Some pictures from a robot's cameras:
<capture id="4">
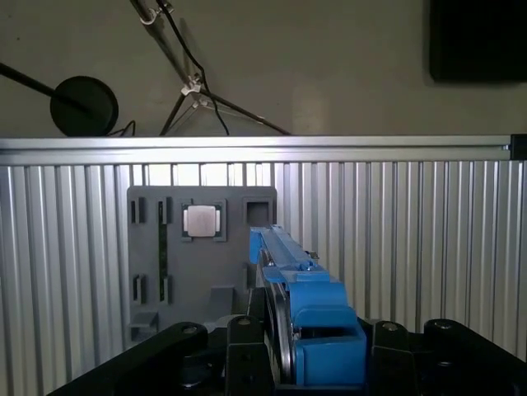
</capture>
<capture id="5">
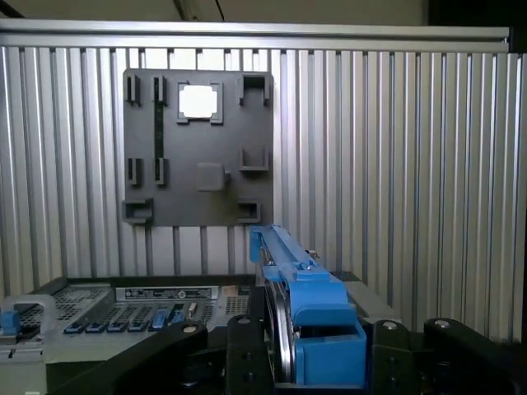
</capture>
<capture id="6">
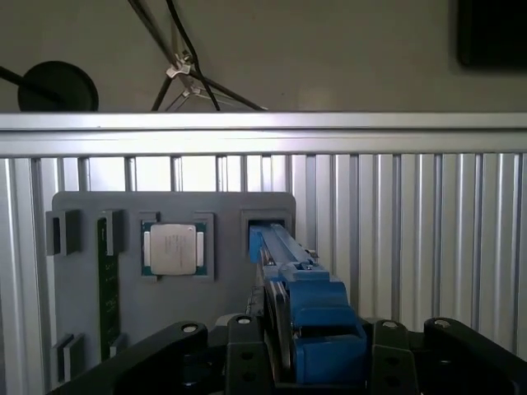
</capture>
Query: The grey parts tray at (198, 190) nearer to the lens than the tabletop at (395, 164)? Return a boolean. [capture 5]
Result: True
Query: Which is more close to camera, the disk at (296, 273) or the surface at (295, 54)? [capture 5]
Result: disk at (296, 273)
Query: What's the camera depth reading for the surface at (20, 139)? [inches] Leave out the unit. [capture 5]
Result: 17.8
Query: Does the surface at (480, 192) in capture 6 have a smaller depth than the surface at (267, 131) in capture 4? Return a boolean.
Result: True
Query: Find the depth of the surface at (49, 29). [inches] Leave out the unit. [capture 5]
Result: 17.4
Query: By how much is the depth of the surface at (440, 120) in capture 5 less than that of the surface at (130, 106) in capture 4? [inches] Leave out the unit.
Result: 31.0
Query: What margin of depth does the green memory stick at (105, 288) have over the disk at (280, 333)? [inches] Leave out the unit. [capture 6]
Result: 5.6
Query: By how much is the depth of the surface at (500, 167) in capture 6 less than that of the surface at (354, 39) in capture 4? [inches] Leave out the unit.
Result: 39.3
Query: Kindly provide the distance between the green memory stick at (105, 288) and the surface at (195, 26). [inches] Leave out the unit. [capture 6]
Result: 42.3
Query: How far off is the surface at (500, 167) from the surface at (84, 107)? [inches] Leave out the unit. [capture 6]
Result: 44.7
